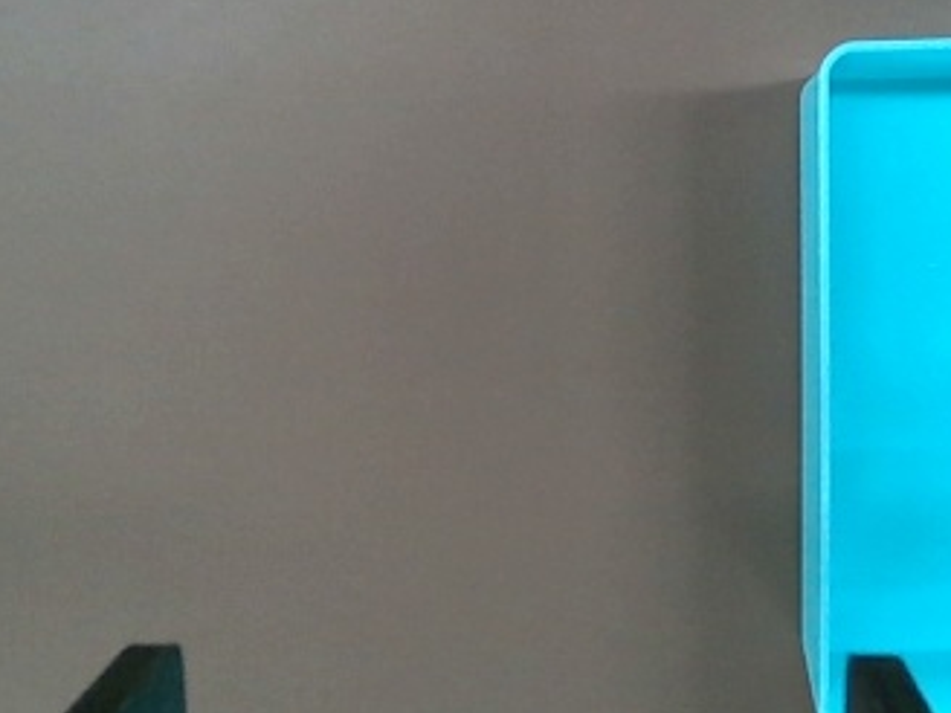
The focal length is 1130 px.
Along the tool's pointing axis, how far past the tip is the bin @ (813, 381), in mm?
The along-axis distance from the fingertips to the bin @ (813, 381) works out to 364 mm.

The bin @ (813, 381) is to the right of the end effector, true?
yep

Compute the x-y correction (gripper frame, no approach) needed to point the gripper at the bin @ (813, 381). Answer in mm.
To line the gripper up with the bin @ (813, 381) in its own frame, it should move 116 mm right and 37 mm down.

